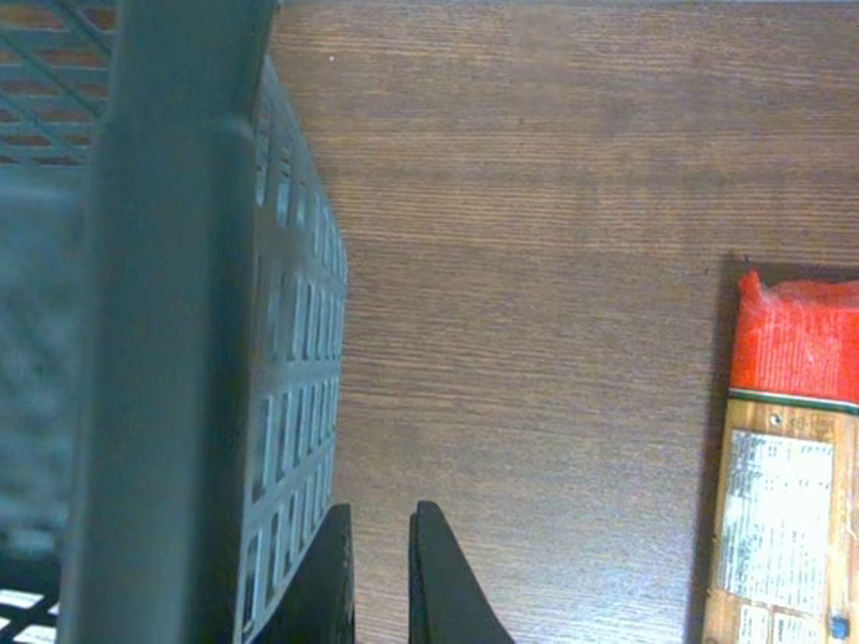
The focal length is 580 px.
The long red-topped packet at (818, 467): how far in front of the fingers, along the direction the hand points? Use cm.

15.1 cm

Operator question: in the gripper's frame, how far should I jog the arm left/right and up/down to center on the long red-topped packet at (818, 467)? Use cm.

Right: 20.3 cm / down: 10.8 cm

